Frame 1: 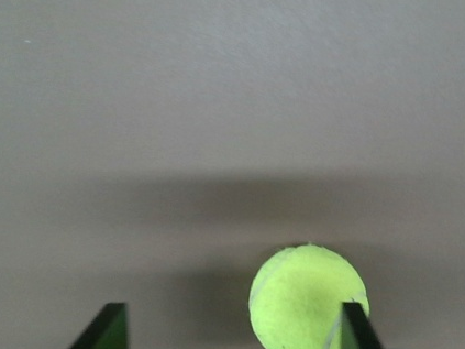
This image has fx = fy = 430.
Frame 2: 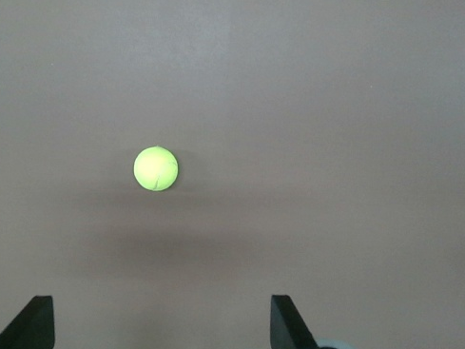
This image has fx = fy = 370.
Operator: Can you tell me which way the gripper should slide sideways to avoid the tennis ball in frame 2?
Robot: right
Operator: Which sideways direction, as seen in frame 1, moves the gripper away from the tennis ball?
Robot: left
